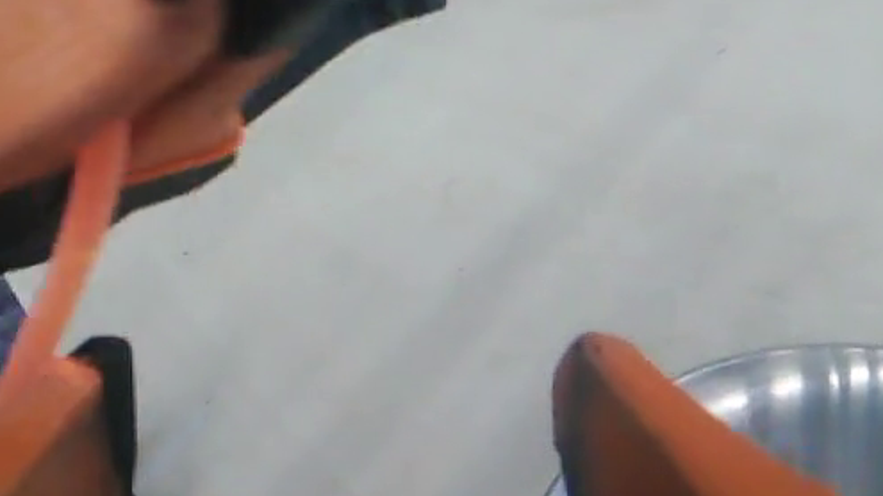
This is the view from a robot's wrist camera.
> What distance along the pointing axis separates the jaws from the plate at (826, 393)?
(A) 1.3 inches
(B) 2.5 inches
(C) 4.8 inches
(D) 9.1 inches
D
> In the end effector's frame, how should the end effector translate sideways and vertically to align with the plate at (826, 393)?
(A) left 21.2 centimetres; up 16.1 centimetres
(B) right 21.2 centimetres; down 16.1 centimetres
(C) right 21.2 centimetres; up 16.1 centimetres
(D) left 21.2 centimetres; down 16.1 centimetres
B
